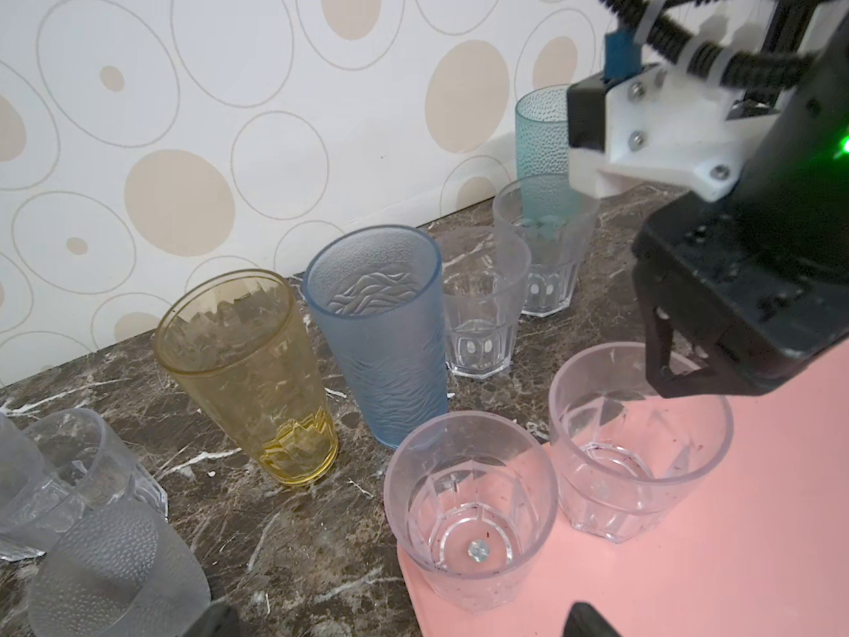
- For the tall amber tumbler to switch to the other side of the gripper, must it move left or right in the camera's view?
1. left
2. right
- 2. right
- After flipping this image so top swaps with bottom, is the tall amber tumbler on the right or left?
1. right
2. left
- 2. left
